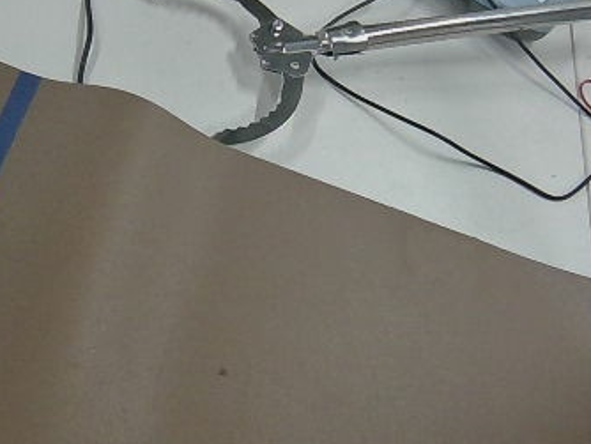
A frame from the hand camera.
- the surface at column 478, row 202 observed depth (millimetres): 615
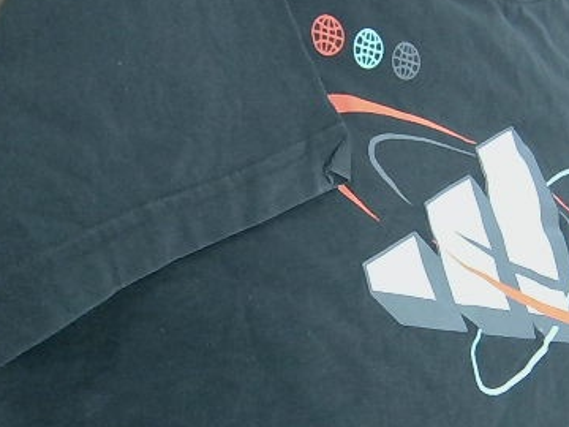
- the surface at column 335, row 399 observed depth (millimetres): 299
